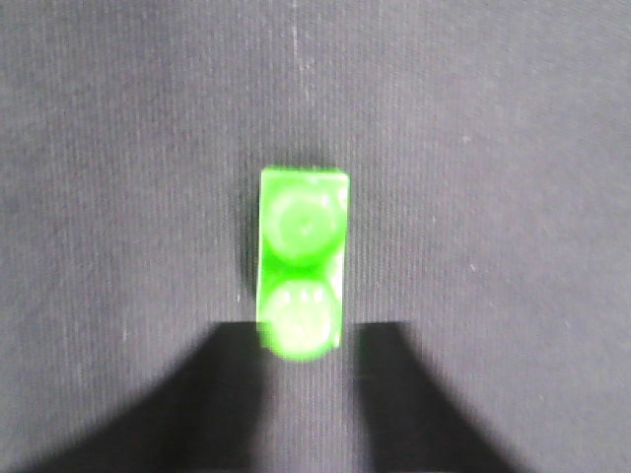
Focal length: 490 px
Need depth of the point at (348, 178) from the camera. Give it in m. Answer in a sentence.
From the lens, the point at (348, 178) is about 0.200 m away.
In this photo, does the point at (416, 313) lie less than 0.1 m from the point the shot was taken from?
No
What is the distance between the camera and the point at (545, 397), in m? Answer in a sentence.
Relative to the camera, the point at (545, 397) sits at a depth of 0.217 m.
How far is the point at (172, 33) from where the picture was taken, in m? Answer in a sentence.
The distance from the camera to the point at (172, 33) is 0.189 m.
